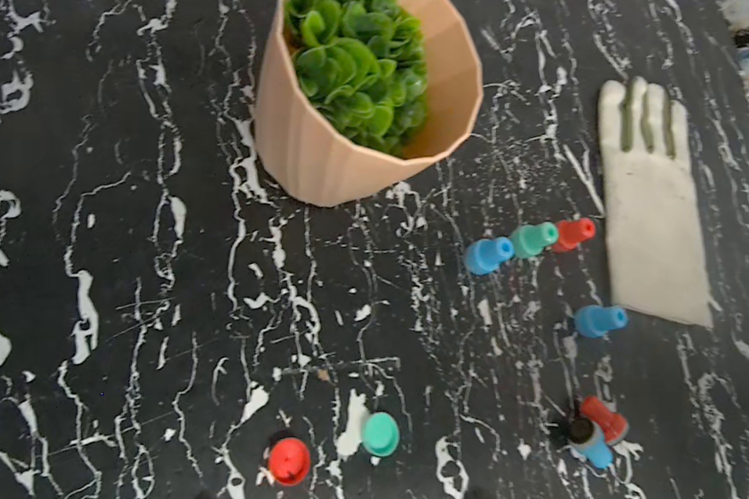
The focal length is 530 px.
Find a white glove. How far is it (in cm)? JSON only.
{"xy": [654, 238], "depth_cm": 53.0}
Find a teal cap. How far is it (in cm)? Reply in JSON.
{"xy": [382, 434], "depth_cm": 36.4}
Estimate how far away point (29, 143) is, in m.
0.330
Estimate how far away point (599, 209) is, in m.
0.522
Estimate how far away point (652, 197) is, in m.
0.545
